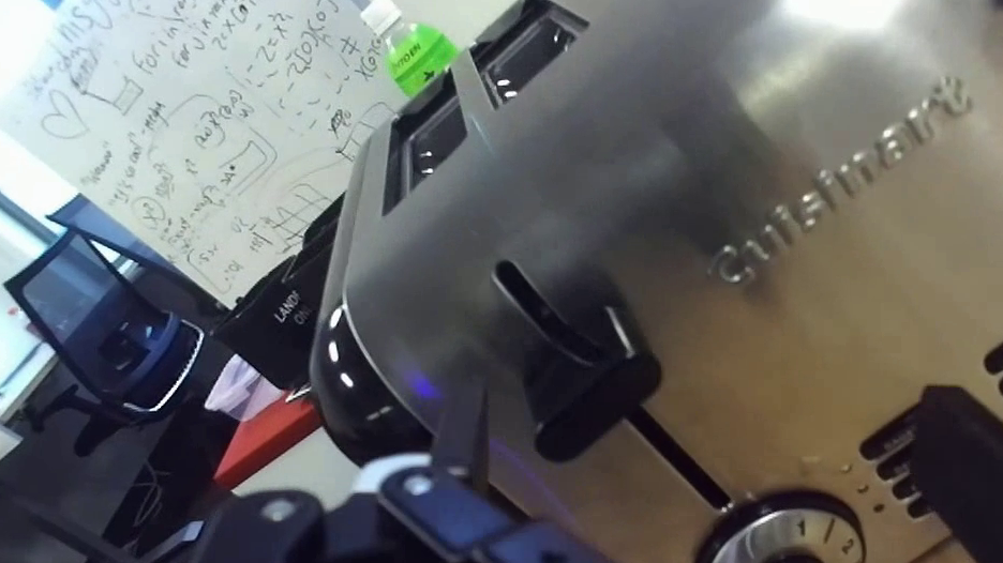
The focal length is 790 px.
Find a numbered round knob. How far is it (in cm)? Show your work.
Location: (782, 536)
Endpoints: (711, 530), (863, 536)
Apparent span = √((863 − 711)² + (536 − 530)²) = 152 px
True span ≈ 4.3 cm
Distance = focal length × true span ÷ apparent span = 790 × 4.3 ÷ 152 = 22.3 cm
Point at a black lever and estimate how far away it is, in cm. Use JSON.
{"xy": [595, 397], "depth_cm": 17.7}
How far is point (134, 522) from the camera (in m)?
3.099
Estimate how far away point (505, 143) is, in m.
0.195
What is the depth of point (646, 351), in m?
0.181
